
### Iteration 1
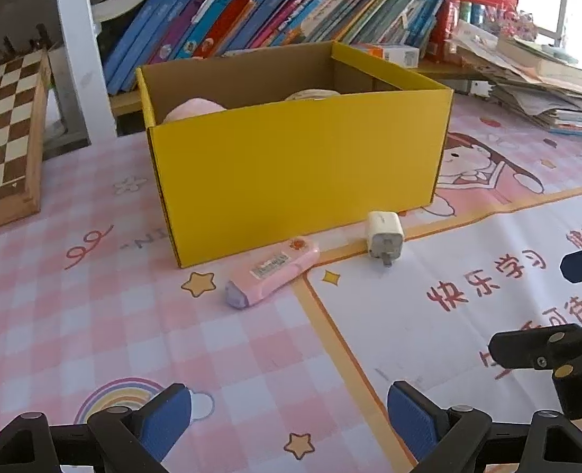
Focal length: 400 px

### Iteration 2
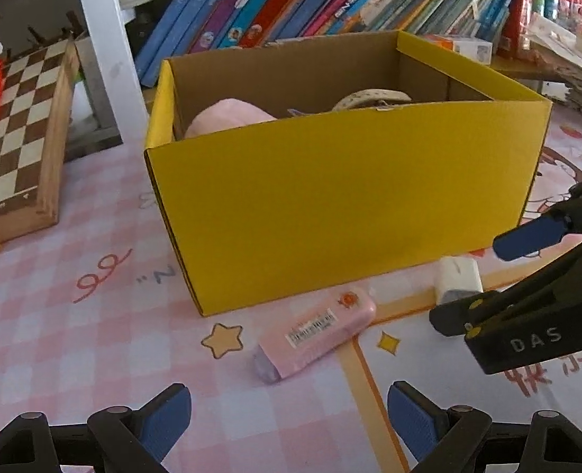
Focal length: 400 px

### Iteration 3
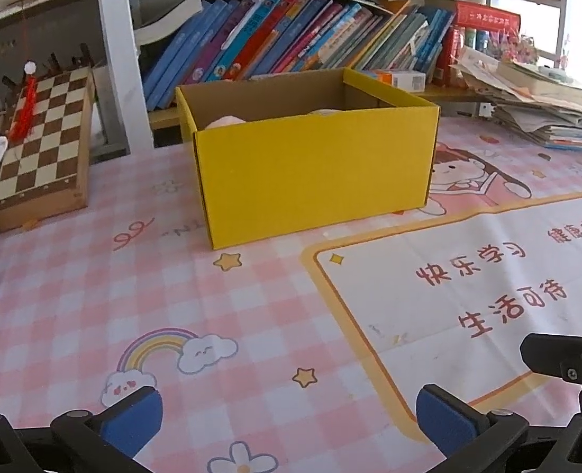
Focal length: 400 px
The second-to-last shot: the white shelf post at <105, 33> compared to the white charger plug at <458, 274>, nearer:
The white charger plug
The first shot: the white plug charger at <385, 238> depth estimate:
29.0 cm
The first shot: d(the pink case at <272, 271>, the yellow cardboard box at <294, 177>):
7.1 cm
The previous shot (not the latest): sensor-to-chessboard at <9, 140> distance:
34.4 cm
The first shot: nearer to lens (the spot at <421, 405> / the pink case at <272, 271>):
The spot at <421, 405>
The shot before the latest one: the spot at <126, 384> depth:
20.7 cm
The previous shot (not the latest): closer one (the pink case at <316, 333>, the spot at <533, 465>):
The spot at <533, 465>
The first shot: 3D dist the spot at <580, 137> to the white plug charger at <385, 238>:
58.4 cm
